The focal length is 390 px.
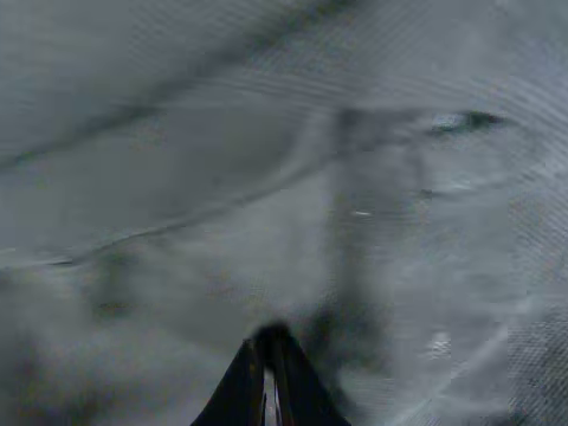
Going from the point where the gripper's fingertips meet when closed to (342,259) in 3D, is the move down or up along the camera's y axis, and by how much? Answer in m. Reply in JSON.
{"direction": "up", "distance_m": 0.024}

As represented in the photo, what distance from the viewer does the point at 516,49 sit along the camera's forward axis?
0.189 ft

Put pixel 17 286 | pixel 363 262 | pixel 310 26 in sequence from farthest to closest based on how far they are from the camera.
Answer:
pixel 17 286
pixel 363 262
pixel 310 26

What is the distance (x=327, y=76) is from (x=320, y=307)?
53 mm

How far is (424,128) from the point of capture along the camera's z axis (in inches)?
2.58

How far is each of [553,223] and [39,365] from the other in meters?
0.14

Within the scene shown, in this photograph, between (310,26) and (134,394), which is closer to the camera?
(310,26)

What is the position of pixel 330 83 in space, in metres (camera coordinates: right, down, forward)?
(0.008, -0.022, 0.065)

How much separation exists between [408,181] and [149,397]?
9.9cm

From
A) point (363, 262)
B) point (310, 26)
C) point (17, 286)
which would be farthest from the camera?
point (17, 286)

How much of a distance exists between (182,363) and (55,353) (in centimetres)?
4.1

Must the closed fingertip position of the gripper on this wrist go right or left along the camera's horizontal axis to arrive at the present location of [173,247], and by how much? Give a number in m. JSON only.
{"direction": "left", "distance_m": 0.024}

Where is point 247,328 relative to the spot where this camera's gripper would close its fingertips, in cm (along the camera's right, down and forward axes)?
(-0.7, -0.5, 0.4)

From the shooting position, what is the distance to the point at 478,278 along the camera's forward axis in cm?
7.9

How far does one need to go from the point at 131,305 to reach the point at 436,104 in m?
0.09

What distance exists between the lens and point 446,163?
2.68 inches

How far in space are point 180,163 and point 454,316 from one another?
6.8cm

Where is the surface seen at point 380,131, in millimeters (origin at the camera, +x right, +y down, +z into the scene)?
(17, -14, 67)

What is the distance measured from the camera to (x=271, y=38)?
6.2 centimetres

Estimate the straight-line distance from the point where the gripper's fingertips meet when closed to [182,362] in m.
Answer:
0.03

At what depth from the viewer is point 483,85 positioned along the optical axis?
0.199 feet

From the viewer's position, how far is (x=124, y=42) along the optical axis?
2.62 inches

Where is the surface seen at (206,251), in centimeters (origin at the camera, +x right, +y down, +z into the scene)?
(-1.8, 0.9, 8.8)

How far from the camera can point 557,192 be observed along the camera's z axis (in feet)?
0.22

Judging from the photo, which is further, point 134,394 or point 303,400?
point 134,394

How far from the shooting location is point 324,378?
10.1 cm

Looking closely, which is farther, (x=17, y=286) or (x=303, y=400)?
(x=17, y=286)
